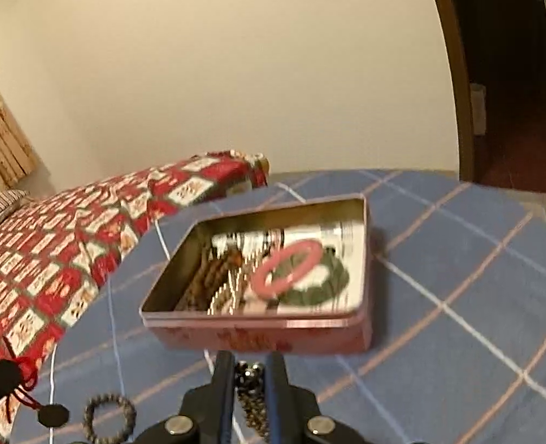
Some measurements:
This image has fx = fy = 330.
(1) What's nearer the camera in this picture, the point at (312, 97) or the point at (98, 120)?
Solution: The point at (312, 97).
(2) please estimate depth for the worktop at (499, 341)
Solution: 18.6 cm.
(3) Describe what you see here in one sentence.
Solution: A dark gripper holds a beaded item in front of an open box of bracelets and beads on a blue cloth with pale lines, with a red patterned cover and a plain wall behind.
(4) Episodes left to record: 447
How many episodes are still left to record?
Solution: There are 447 episodes left to record.
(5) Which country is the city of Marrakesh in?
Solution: Marrakesh is in Morocco.
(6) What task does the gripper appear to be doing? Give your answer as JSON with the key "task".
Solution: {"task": "moving beaded jewelry into or out of an open box"}
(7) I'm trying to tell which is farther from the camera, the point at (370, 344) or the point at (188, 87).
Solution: The point at (188, 87).
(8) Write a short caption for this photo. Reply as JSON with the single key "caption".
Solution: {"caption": "A gripper near an open box of jewelry on a blue checked cloth"}
